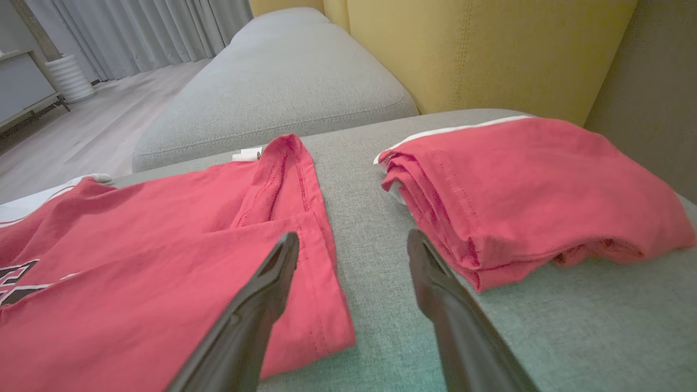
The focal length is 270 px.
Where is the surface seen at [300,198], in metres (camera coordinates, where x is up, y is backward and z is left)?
(0.015, -0.211, 0.038)

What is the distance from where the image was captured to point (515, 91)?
42.5 centimetres

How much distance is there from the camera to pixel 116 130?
1.580 metres

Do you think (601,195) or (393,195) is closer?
(601,195)

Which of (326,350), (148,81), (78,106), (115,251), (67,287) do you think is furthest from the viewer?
(148,81)

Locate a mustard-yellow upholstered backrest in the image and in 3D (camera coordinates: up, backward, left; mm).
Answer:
(489, 48), at (246, -382, -205)

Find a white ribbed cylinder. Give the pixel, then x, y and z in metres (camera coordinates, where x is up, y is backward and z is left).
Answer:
(68, 79), at (1.232, -2.240, 2.487)

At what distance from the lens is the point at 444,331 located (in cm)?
7.2

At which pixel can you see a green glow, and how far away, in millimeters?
(392,354), 126 millimeters

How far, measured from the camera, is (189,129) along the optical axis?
465mm

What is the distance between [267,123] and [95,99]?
2951 mm

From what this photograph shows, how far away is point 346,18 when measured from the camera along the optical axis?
49.46 inches

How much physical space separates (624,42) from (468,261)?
556 millimetres

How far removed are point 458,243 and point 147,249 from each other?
7.55 inches

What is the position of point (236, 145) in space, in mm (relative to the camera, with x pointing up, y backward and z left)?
(123, -456, 192)

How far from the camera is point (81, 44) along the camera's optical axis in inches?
104.98

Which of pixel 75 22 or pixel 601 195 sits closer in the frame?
pixel 601 195

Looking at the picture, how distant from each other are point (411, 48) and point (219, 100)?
1.265 ft

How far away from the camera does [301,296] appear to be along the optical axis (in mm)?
138

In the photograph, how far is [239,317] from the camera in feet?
0.229
